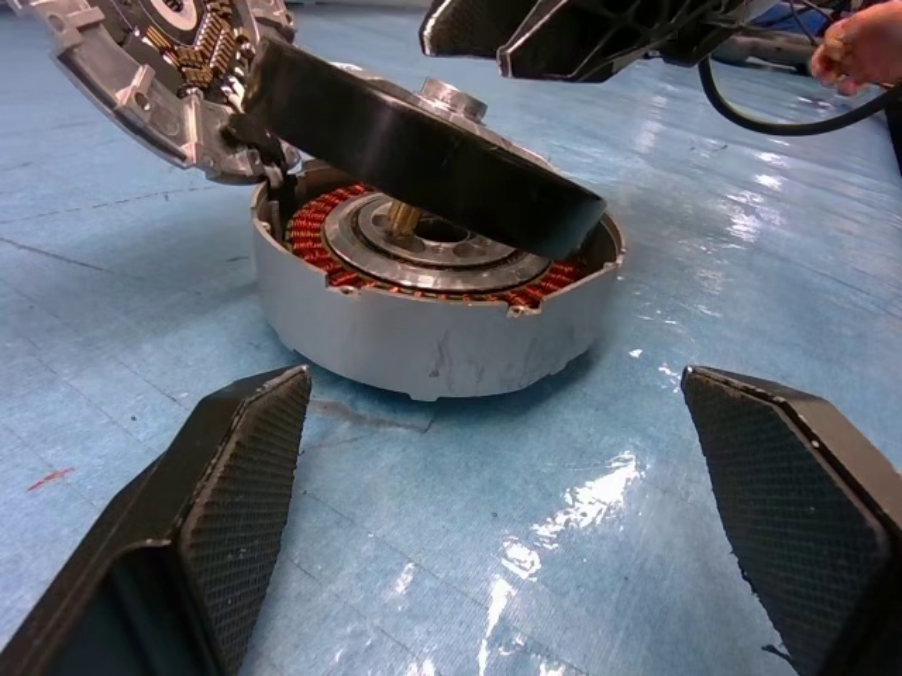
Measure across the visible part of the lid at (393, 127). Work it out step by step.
Real size ≈ 7.3 cm
Endpoints: (256, 59), (592, 227)
Size in the image = √((592 - 256)² + (227 - 59)²) = 376 px
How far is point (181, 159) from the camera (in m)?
0.120
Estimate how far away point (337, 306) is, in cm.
11.1
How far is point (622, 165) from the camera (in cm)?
31.5
